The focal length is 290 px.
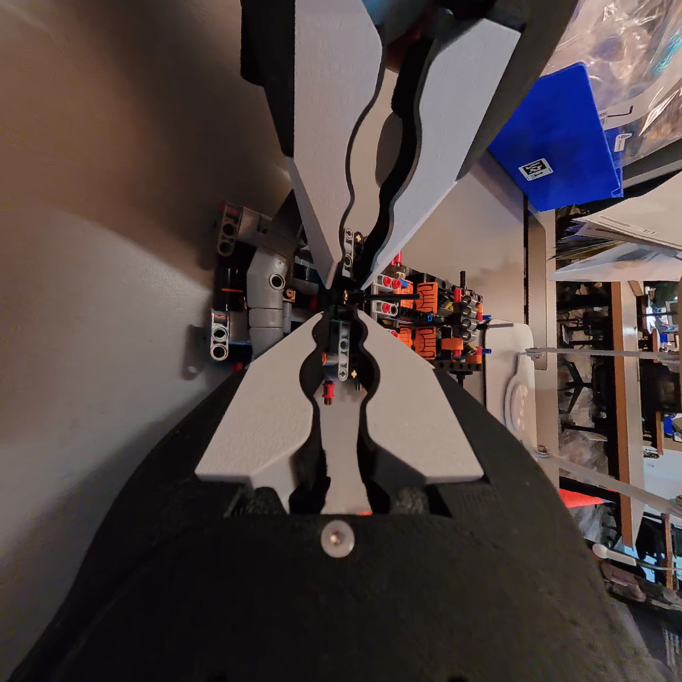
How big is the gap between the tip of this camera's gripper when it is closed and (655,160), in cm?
74.3

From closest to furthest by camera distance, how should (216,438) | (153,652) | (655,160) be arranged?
(153,652)
(216,438)
(655,160)

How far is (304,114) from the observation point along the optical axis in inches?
3.50

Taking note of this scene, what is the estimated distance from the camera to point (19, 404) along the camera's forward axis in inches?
3.85

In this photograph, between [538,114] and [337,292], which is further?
[538,114]

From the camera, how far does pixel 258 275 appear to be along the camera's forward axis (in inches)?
4.80

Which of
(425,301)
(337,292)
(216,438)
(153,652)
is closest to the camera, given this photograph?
(153,652)

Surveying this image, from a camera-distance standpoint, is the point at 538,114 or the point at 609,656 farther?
the point at 538,114

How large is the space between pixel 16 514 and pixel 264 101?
0.216 metres

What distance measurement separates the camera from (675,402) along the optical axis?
253.7 centimetres

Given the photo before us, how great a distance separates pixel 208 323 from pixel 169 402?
0.039 metres

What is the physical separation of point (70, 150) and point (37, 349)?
0.249ft

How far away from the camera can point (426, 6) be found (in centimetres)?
9.2

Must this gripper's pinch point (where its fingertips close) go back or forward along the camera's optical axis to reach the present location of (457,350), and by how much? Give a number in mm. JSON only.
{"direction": "forward", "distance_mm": 48}

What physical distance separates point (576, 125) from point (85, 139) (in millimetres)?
430

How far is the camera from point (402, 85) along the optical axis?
0.098m

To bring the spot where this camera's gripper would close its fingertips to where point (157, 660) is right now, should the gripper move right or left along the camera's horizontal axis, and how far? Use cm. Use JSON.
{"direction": "left", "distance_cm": 2.5}

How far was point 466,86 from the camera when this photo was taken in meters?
0.091

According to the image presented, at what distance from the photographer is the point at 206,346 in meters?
0.138

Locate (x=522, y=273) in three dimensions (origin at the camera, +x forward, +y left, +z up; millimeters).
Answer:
(430, -273, 101)

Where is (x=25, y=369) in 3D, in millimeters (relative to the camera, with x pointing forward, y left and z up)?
(99, 109, -10)

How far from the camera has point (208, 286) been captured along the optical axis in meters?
0.140

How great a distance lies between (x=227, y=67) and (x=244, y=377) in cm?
16.7

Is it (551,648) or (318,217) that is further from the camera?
(318,217)

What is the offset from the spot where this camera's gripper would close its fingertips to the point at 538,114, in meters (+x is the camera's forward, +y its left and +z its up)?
(0.147, -0.206, 0.222)

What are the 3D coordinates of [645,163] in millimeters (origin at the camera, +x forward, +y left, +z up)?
(528, -561, 327)
